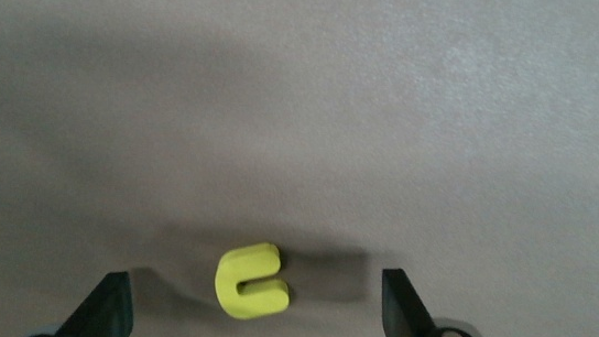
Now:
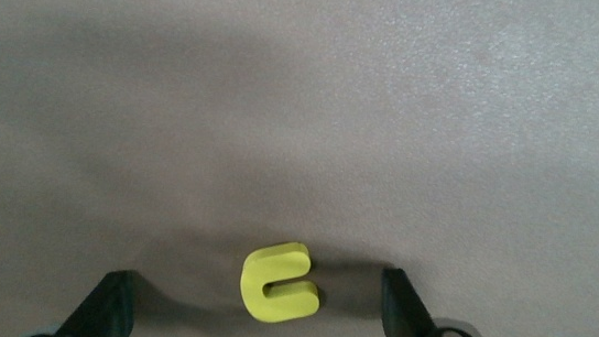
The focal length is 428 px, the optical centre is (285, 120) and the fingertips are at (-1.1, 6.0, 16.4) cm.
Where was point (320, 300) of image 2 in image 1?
[290, 297]
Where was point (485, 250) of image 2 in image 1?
[442, 248]
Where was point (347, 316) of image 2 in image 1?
[317, 311]
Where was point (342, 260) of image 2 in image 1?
[312, 258]
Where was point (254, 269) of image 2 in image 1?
[228, 269]
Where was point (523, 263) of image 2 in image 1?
[476, 261]
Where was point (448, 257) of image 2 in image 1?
[409, 255]
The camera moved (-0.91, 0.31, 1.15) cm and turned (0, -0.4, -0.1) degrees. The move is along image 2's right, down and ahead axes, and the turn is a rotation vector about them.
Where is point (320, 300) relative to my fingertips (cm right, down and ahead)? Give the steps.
Same point in image 1: (290, 297)
Lens distortion: small
Without the rotation = (290, 297) rotated by (0, 0.4, 0.1) degrees = (293, 297)
Parallax in x = 293 - 320 = -27 px
Pixels from centre = 293 - 285 = 8 px
Depth = (focal length · move right - pixels from centre · move ahead) / parallax = (428 · (-0.91) - 8 · 1.15) / (-27) = (-389.48 - 9.2) / (-27) = -398.68 / (-27) = 14.8 cm
Right of the camera = (x - centre x) · depth / focal length = (320 - 285) · 14.8 / 428 = 1.2 cm
Down from the camera = (y - centre y) · depth / focal length = (300 - 120) · 14.8 / 428 = 6.2 cm
From the fingertips = (right, down, depth) - fingertips = (1.2, 6.2, 14.8) - (-1.1, 6.0, 16.4) = (2.3, 0.2, -1.6) cm
Would closing now pinch that exact spot? maybe
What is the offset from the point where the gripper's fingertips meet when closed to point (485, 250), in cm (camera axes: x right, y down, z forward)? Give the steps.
Same point in image 1: (442, 248)
Lens distortion: small
Without the rotation = (442, 248) rotated by (0, 0.4, 0.1) degrees = (445, 249)
Parallax in x = 445 - 485 = -40 px
Pixels from centre = 445 - 285 = 160 px
Depth = (focal length · move right - pixels from centre · move ahead) / parallax = (428 · (-0.91) - 160 · 1.15) / (-40) = (-389.48 - 184) / (-40) = -573.48 / (-40) = 14.3 cm
Right of the camera = (x - centre x) · depth / focal length = (485 - 285) · 14.3 / 428 = 6.7 cm
Down from the camera = (y - centre y) · depth / focal length = (250 - 120) · 14.3 / 428 = 4.3 cm
From the fingertips = (right, down, depth) - fingertips = (6.7, 4.3, 14.3) - (-1.1, 6.0, 16.4) = (7.8, -1.7, -2.1) cm
Would closing now pinch that exact spot? no
